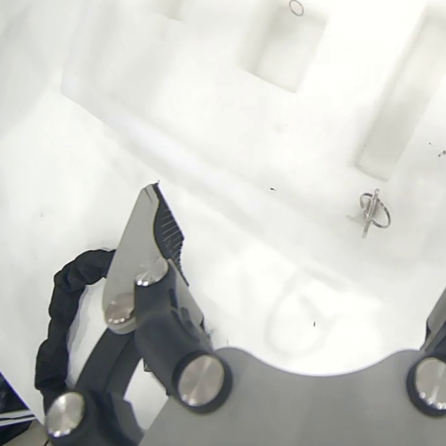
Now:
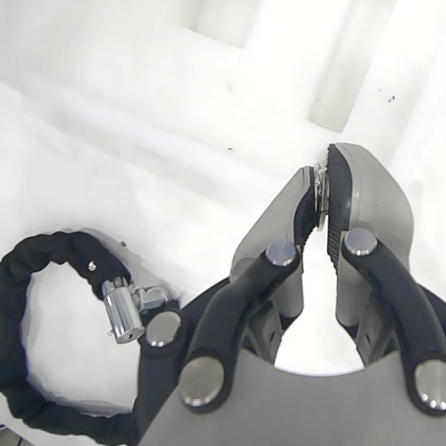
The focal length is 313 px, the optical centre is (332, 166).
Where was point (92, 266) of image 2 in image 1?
hidden
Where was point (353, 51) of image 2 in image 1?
[405, 101]
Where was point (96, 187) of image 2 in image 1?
hidden
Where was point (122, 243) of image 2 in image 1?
hidden
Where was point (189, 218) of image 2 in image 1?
[230, 251]
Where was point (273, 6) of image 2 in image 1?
[328, 54]
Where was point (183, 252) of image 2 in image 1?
[221, 284]
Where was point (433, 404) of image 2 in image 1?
on the gripper
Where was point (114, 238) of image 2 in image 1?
hidden
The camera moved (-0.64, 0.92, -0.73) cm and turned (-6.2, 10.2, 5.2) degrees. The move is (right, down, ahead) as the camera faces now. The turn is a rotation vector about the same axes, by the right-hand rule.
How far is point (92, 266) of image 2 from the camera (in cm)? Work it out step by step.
In image 1: hidden, so can't triangulate
Depth by eye ≈ 22.7 cm
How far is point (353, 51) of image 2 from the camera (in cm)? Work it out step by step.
In image 1: (405, 101)
Lens distortion: small
Without the rotation = (405, 101) rotated by (6.2, -10.2, -5.2) degrees = (342, 63)
Disparity in y = 63 − 51 = 12 px
Pixels from centre = 63 − 166 = -103 px
Depth = (focal length × move down − pixels from centre × move ahead) ÷ disparity = (313 × 0.92 − (-103) × (-0.73)) ÷ 12 = (287.96 − 75.19) ÷ 12 = 212.77 ÷ 12 = 17.7 cm
